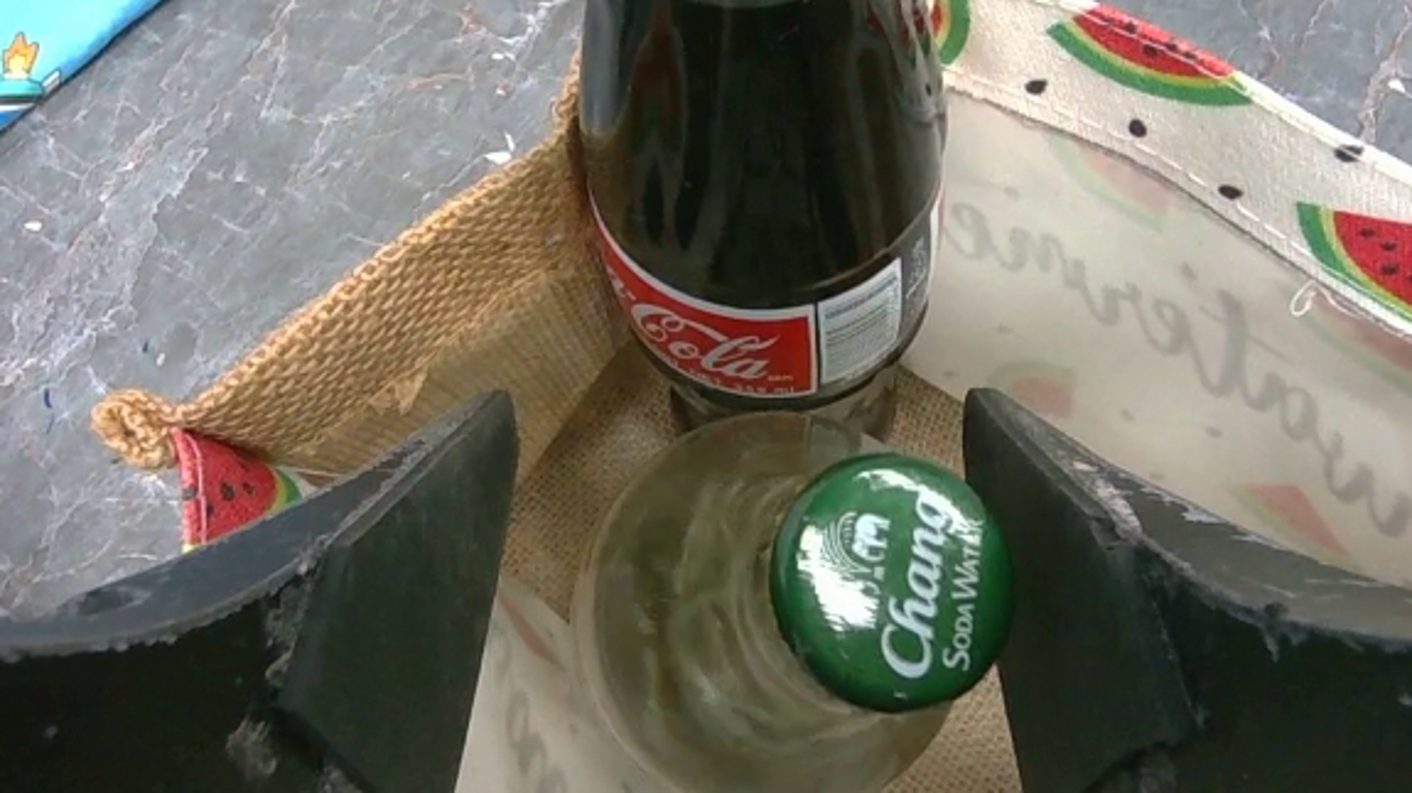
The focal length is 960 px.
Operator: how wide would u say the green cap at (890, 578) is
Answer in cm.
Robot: 2.5 cm.
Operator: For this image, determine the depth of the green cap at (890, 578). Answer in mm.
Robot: 97 mm.
